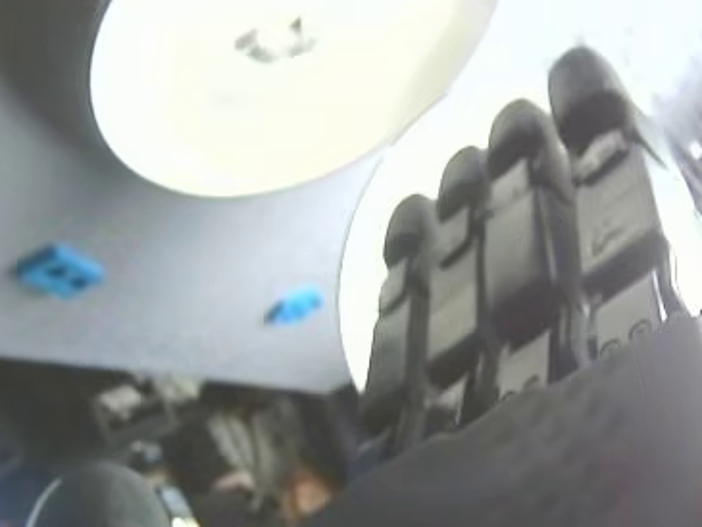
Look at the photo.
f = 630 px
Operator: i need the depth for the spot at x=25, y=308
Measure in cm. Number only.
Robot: 39.1
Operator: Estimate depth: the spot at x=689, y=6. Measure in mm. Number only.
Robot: 451
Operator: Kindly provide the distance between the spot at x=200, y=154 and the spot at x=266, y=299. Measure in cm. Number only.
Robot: 25.2
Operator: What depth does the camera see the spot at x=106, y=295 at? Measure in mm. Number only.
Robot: 421
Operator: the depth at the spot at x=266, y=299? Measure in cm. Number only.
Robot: 55.1
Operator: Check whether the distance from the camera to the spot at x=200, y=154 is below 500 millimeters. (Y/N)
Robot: Y.
